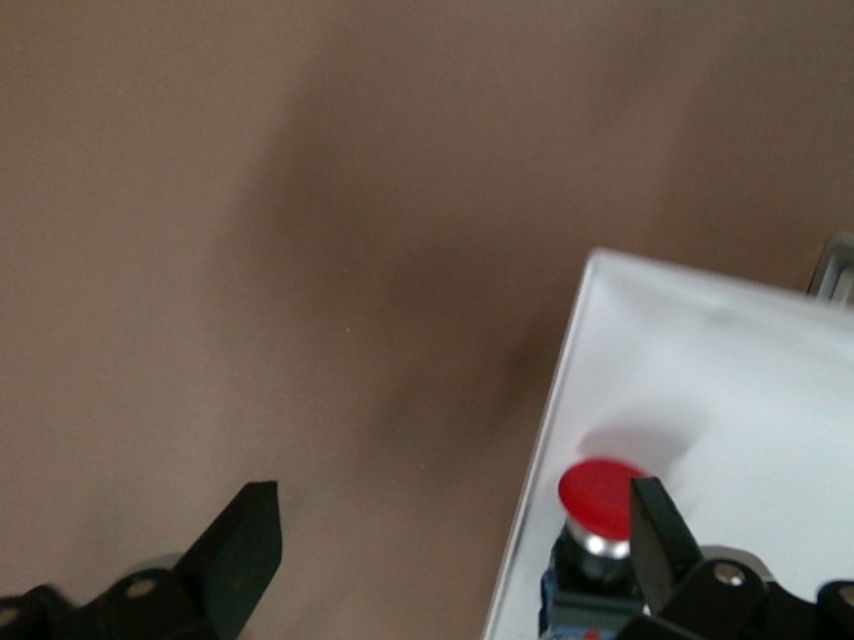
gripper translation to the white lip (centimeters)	right 4.4, down 2.9, forward 1.9
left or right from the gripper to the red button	right
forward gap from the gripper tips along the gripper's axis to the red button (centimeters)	3.5
